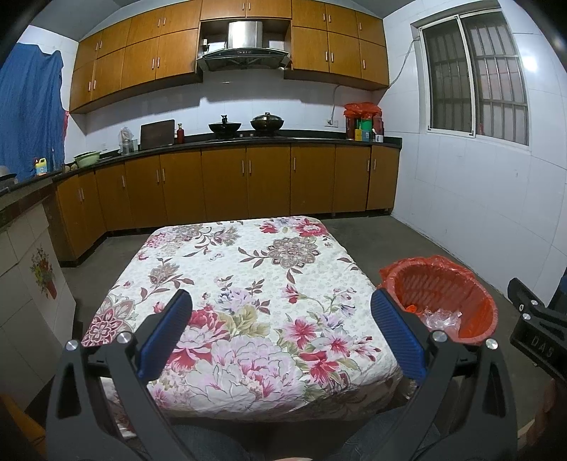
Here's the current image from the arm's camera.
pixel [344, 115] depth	2164 millimetres.
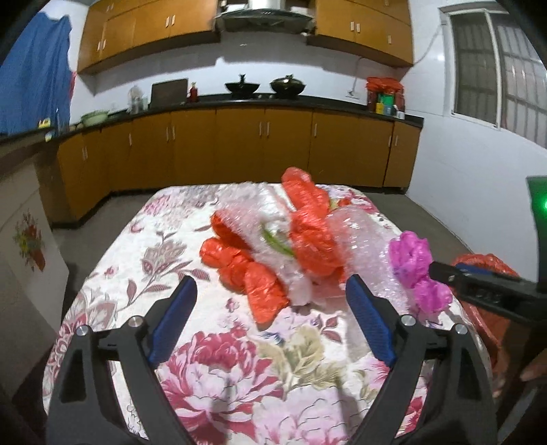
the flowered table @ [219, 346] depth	175 millimetres.
